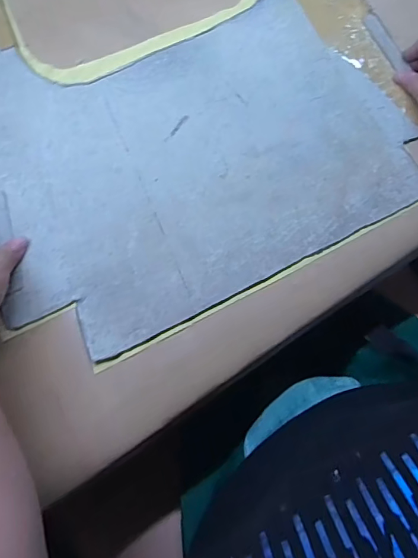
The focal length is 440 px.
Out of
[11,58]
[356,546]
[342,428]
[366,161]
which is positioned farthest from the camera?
[11,58]

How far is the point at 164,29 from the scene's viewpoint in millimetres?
448

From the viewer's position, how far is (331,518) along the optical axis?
0.233 meters

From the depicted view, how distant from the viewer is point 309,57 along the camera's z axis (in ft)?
1.380

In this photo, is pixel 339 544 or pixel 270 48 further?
pixel 270 48

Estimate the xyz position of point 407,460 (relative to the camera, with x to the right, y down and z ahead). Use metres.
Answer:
(0.097, 0.083, 0.224)

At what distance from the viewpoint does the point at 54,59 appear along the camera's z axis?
1.456 ft

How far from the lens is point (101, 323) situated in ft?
1.346

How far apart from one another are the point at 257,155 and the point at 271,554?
30.6 cm

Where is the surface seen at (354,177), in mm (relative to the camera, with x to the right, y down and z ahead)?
(142, -100, 398)

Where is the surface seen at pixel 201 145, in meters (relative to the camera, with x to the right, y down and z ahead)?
(-0.007, -0.137, 0.421)

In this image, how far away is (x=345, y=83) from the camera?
41.3cm

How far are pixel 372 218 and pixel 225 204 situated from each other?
14.0 cm

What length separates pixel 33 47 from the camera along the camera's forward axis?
44.9cm

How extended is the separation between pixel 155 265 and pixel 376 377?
0.743 feet

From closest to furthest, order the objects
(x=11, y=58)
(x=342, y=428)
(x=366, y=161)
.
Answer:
(x=342, y=428) < (x=366, y=161) < (x=11, y=58)

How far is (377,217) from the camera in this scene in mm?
393

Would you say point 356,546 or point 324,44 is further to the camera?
point 324,44

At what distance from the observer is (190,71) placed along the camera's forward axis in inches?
16.86

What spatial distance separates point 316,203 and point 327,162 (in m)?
0.044

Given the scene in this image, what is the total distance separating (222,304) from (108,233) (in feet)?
0.410

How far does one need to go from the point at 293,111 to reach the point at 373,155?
94mm
